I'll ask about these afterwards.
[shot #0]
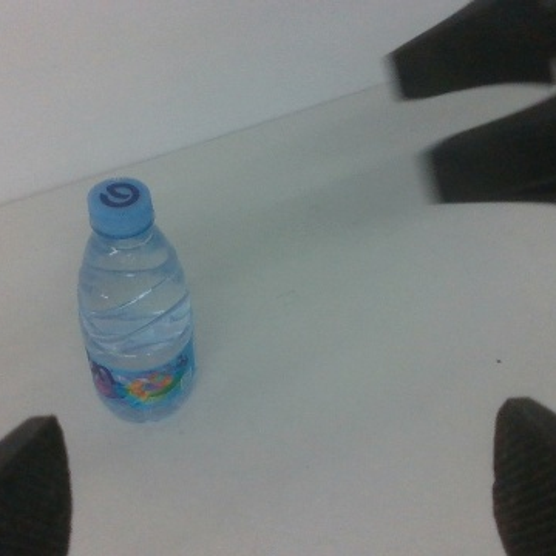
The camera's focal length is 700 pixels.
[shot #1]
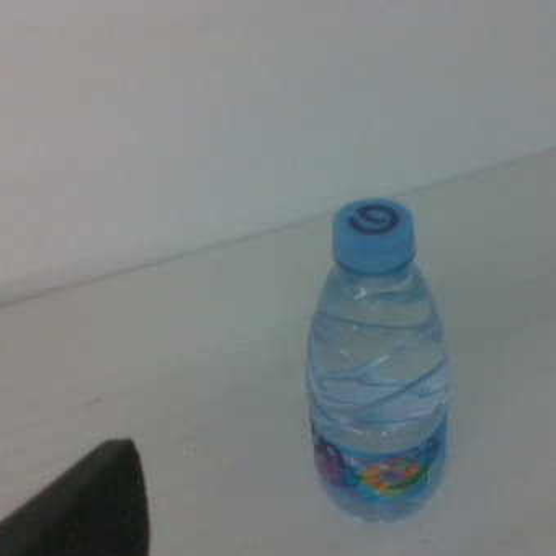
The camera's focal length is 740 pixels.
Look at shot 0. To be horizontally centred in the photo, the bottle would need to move right.
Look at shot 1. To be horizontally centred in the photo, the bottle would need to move left.
